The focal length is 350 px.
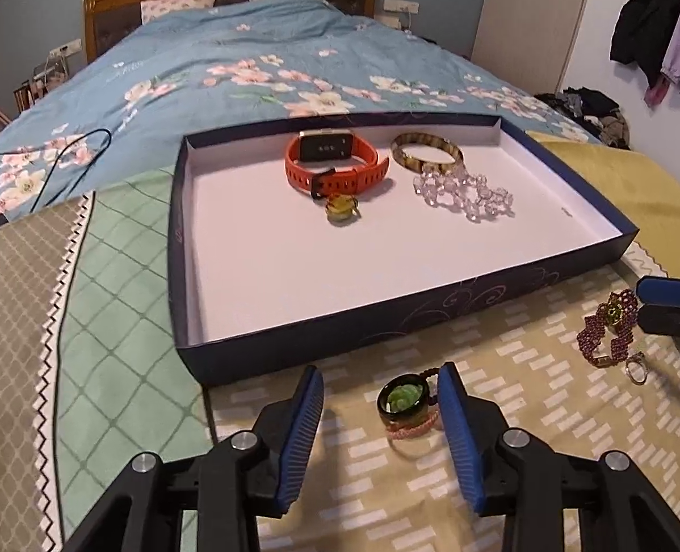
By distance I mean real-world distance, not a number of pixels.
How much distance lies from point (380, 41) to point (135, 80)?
945 mm

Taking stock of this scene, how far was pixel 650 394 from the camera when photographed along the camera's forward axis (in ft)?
0.428

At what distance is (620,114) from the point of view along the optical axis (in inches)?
45.70

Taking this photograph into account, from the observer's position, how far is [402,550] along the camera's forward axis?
0.093 meters

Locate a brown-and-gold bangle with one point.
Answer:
(426, 153)

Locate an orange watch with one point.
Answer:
(334,166)

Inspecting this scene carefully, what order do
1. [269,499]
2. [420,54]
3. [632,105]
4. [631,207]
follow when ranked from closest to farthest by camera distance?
[269,499], [631,207], [420,54], [632,105]

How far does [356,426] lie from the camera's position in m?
0.128

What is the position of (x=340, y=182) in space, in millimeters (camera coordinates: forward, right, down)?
(217, 0, -59)

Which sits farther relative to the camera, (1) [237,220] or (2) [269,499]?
(1) [237,220]

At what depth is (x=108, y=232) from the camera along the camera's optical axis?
0.653 ft

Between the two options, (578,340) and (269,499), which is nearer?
(269,499)

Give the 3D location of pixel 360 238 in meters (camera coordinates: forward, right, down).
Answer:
(0.202, 0.012, -0.022)

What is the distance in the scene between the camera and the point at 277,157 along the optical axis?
0.850ft

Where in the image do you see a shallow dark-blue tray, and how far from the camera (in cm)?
(354, 342), 14.6 cm

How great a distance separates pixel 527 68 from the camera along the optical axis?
1701 mm

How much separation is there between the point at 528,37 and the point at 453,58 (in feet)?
3.938

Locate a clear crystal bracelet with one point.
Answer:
(465, 194)

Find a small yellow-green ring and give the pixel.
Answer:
[341, 207]

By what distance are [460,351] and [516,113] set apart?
2.480ft

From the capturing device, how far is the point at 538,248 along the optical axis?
208mm

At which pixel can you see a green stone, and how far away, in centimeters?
(403, 403), 12.5 centimeters

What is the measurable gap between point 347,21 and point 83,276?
5.925 feet
